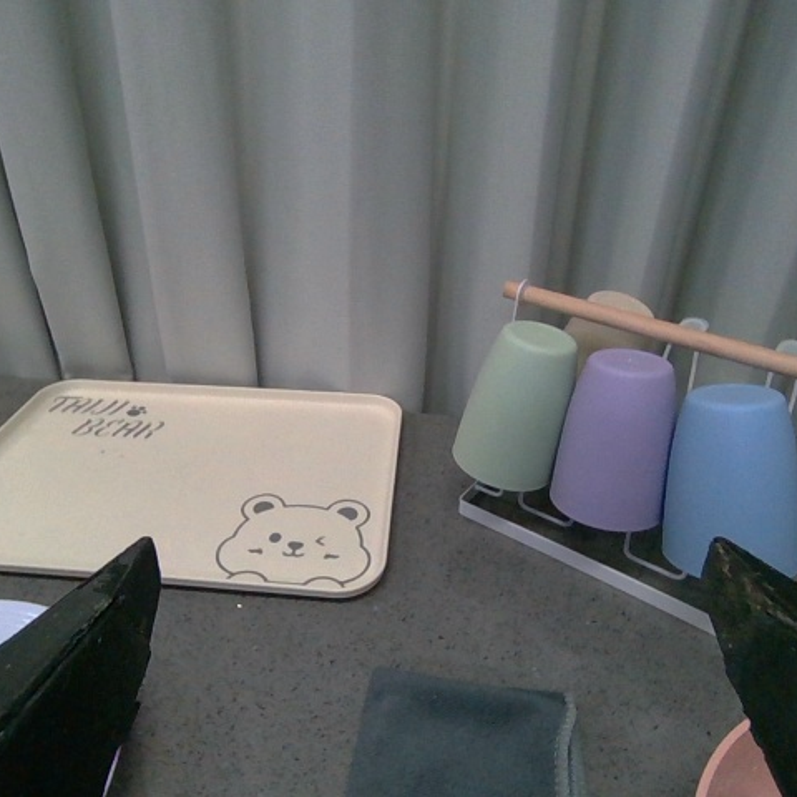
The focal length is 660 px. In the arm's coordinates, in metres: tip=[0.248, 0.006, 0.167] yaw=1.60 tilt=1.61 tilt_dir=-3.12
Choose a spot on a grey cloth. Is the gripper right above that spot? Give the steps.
Grey cloth: pixel (439, 738)
Where the gripper would land: below the picture
Offset right in the picture ≈ 0.028 m
Offset up in the picture ≈ 0.156 m
Picture right, in the arm's axes = (cos(yaw), sin(yaw)) = (cos(1.60), sin(1.60)) = (-0.029, 1.000)
Picture up, in the arm's axes = (-sin(yaw), cos(yaw)) = (-1.000, -0.029)
Move = offset right × picture right + offset up × picture up = 0.028 × (-0.029, 1.000) + 0.156 × (-1.000, -0.029) = (-0.157, 0.023) m
New position = tip + move = (0.248, 0.006) + (-0.157, 0.023) = (0.091, 0.029) m
Distance to move = √((-0.157)² + 0.023²) = 0.159 m
Lined up (within 0.02 m)? 0.159 ≥ 0.02, so no
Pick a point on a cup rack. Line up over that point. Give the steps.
Cup rack: pixel (527, 518)
Where the gripper would land: below the picture
Offset right in the picture ≈ 0.117 m
Offset up in the picture ≈ 0.346 m
Picture right, in the arm's axes = (cos(yaw), sin(yaw)) = (cos(1.60), sin(1.60)) = (-0.029, 1.000)
Picture up, in the arm's axes = (-sin(yaw), cos(yaw)) = (-1.000, -0.029)
Move = offset right × picture right + offset up × picture up = 0.117 × (-0.029, 1.000) + 0.346 × (-1.000, -0.029) = (-0.349, 0.107) m
New position = tip + move = (0.248, 0.006) + (-0.349, 0.107) = (-0.101, 0.113) m
Distance to move = √((-0.349)² + 0.107²) = 0.365 m
Lined up already (within 0.02 m)? 0.365 ≥ 0.02, so no
